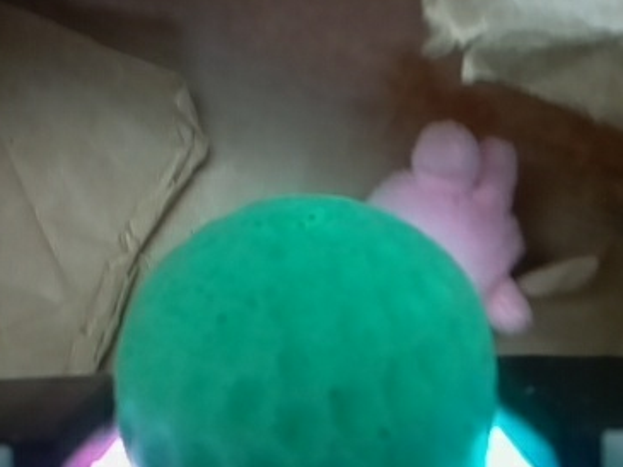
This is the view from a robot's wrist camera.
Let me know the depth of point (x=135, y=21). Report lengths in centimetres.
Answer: Point (x=135, y=21) sits about 15.5cm away.
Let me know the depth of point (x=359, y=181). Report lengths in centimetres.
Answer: Point (x=359, y=181) sits about 17.0cm away.
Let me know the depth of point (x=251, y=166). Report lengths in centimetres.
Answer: Point (x=251, y=166) sits about 16.5cm away.
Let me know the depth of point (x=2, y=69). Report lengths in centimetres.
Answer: Point (x=2, y=69) sits about 15.2cm away.
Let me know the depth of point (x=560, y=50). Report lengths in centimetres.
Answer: Point (x=560, y=50) sits about 6.1cm away.
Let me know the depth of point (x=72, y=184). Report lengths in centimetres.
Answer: Point (x=72, y=184) sits about 15.5cm away.
